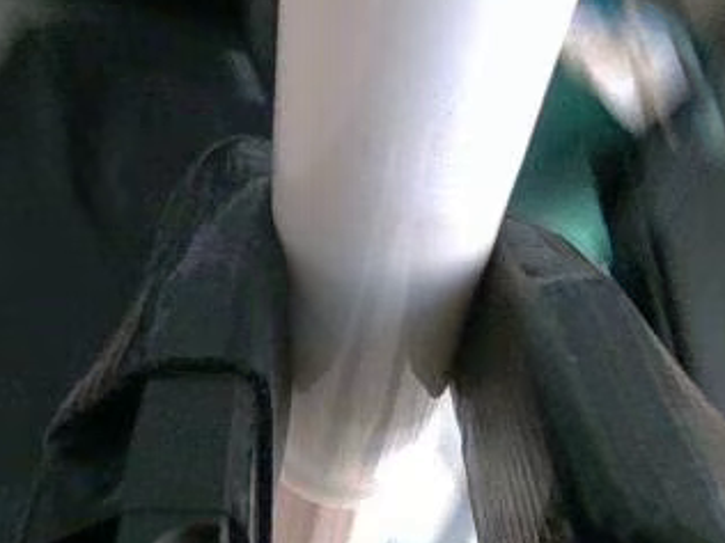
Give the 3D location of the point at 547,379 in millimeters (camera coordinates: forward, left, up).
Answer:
(68, -13, -7)

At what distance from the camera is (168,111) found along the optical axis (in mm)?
800

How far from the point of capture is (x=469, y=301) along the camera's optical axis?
87 millimetres

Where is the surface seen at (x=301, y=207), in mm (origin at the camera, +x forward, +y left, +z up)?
(79, 5, 6)

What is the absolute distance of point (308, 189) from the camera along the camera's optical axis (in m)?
0.08

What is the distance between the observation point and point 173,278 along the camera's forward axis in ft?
0.27

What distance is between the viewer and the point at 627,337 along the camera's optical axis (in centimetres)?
6.9

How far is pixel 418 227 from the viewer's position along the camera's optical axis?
7.6cm

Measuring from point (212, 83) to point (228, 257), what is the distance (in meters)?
0.78

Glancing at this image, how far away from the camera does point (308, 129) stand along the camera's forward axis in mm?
74

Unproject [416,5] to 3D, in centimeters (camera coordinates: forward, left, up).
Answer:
(6.3, -0.4, 1.8)

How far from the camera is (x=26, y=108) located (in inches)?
29.32

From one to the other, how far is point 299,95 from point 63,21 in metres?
0.79

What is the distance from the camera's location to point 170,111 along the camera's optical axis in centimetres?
80.2

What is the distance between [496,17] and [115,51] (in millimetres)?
795
